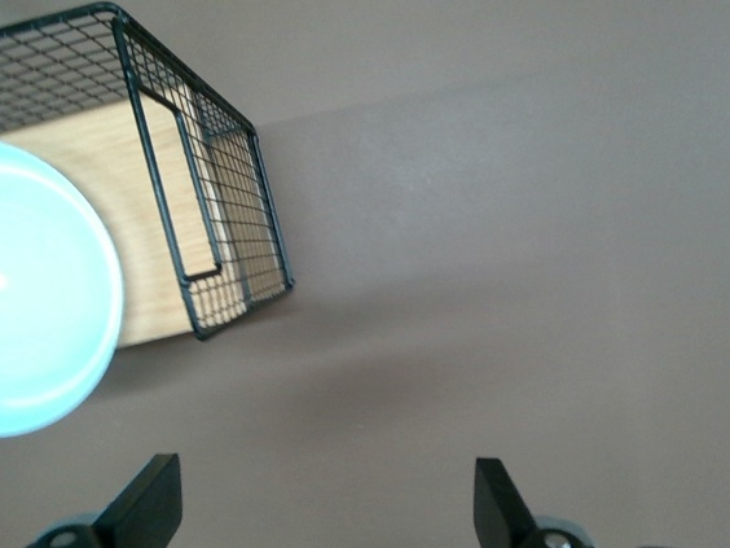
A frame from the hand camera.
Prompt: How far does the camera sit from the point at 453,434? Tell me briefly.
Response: It's about 48.9 centimetres away.

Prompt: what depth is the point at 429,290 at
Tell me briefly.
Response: I'd estimate 47.8 centimetres.

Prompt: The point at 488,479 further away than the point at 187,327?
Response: Nope

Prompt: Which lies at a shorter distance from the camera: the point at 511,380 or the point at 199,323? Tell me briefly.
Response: It's the point at 199,323.

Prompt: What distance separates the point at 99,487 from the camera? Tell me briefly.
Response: The point at 99,487 sits about 50.7 centimetres away.

